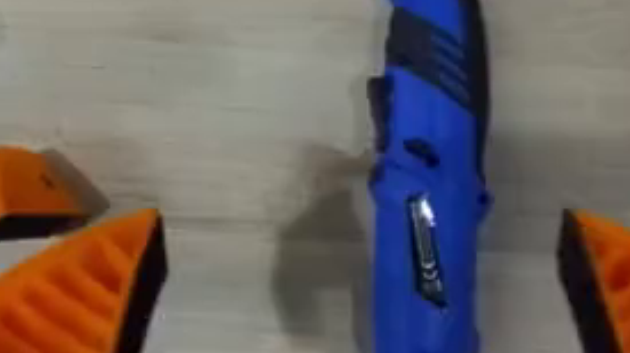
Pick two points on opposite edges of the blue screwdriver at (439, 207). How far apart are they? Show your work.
Physical span ≈ 5.2 cm
Edge pixels: (377, 209), (489, 207)
Span in pixels = √((489 − 377)² + (209 − 207)²) = 112 px
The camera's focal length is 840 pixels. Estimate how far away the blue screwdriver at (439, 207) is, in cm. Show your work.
Distance = focal length × physical span ÷ span in pixels = 840 × 5.2 ÷ 112 = 39.0 cm
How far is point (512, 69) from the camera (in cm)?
40.9
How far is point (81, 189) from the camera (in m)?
0.411
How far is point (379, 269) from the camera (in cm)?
37.6
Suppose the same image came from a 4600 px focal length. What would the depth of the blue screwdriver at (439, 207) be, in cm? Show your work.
Distance = focal length × physical span ÷ span in pixels = 4600 × 5.2 ÷ 112 = 213.6 cm
